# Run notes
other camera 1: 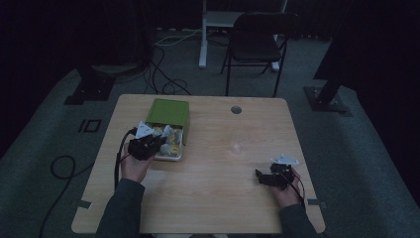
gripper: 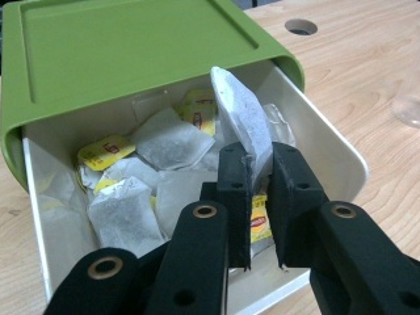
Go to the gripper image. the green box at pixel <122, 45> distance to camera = 7 inches.
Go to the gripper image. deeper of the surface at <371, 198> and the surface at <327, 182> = The surface at <371, 198>.
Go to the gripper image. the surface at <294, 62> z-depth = 6 inches.
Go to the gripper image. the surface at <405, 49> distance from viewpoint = 15 inches.
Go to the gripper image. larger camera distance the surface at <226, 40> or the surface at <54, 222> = The surface at <226, 40>.
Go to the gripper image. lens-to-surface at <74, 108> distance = 5 inches.
